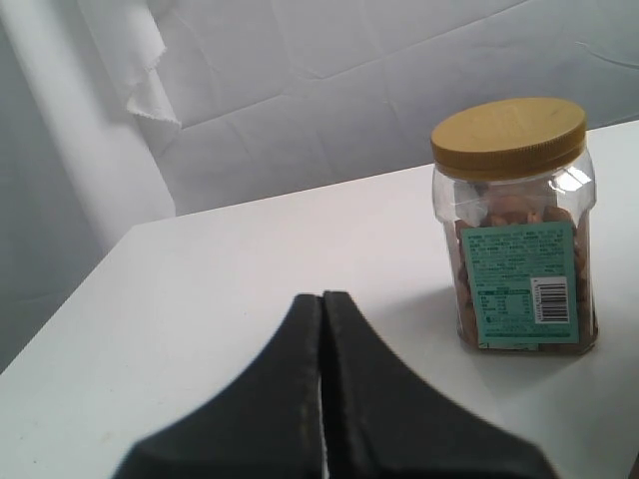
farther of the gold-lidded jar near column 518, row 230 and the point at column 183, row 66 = the point at column 183, row 66
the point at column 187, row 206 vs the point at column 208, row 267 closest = the point at column 208, row 267
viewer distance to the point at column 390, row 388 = 7.4 centimeters
